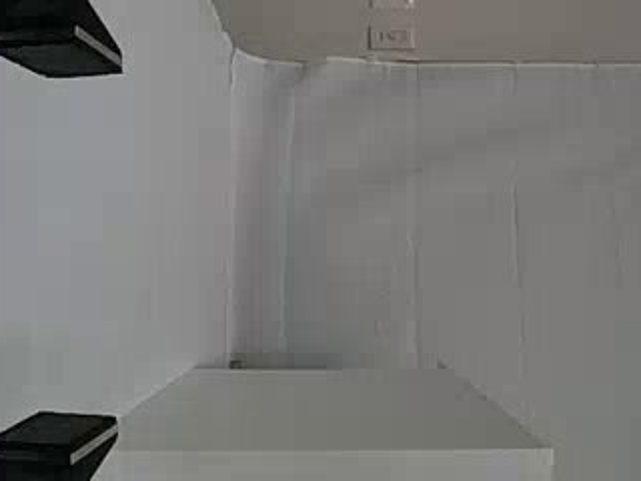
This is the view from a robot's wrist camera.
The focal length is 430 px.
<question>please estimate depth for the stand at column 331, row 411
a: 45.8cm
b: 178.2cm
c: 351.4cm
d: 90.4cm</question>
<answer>a</answer>
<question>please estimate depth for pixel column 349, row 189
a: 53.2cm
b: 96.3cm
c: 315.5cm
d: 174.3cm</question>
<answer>b</answer>
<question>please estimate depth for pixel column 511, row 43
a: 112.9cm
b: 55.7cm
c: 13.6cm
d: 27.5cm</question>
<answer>a</answer>
